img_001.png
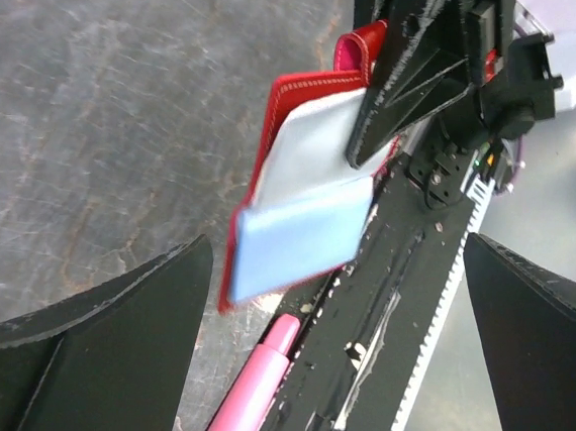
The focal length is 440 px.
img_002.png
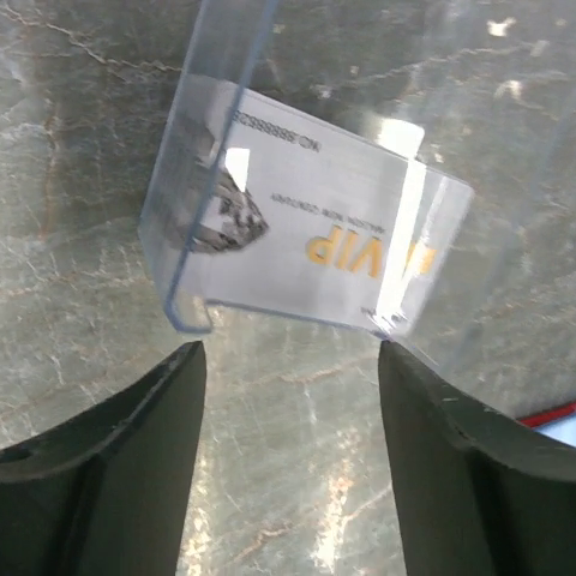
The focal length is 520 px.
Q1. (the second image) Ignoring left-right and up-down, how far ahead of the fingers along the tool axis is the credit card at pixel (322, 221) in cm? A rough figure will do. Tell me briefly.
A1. The credit card at pixel (322, 221) is 3 cm ahead.

